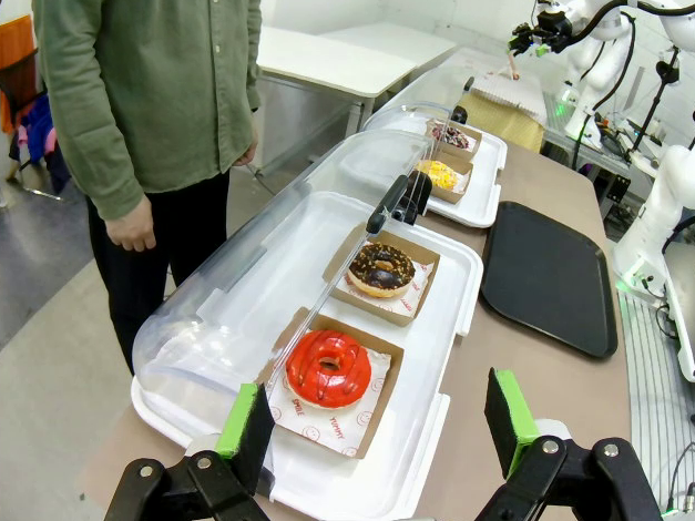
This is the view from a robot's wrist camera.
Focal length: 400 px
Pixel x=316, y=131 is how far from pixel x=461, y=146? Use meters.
1.90 m
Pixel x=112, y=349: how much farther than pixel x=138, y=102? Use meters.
0.71 m
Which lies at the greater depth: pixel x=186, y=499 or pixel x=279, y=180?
pixel x=279, y=180
